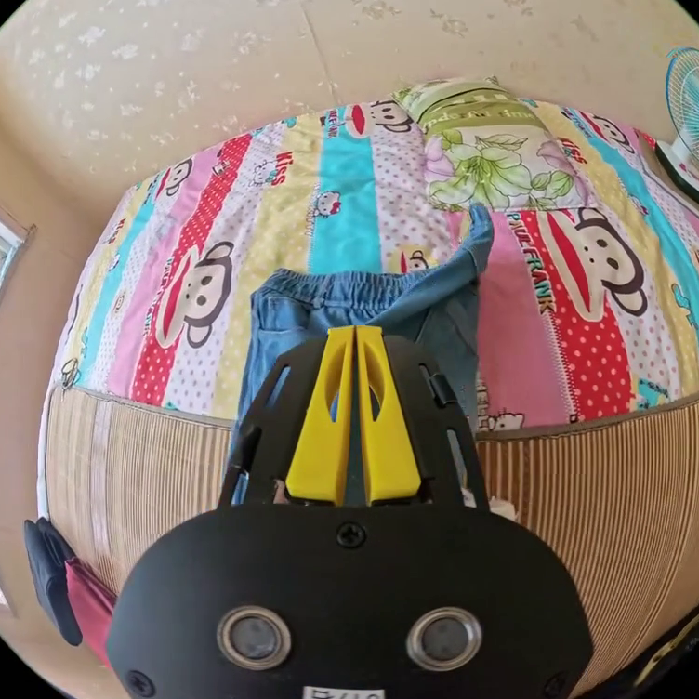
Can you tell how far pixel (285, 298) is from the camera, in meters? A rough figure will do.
0.35
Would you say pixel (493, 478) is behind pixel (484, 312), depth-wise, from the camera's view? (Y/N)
N
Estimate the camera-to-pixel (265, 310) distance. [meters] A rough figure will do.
0.35
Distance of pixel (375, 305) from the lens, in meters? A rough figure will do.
0.34
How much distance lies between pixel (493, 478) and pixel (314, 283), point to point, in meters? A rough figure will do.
0.35
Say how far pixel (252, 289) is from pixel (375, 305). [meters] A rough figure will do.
0.21
